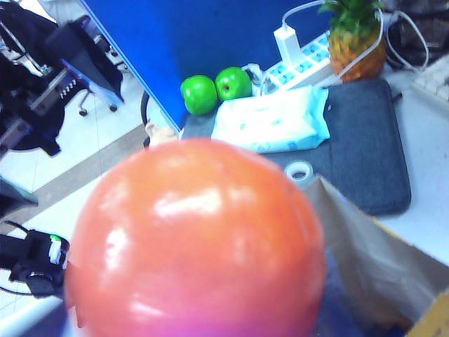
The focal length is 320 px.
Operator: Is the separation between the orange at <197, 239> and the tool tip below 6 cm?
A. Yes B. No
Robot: A
